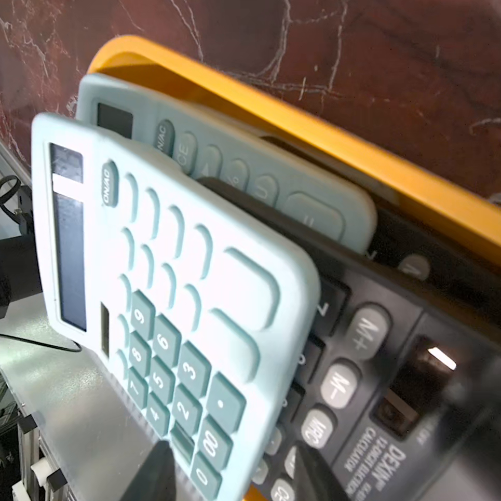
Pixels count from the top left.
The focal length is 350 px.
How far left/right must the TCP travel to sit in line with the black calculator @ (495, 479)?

Relative to the jaws, the side-to-side position of the black calculator @ (495, 479) is 7cm right.

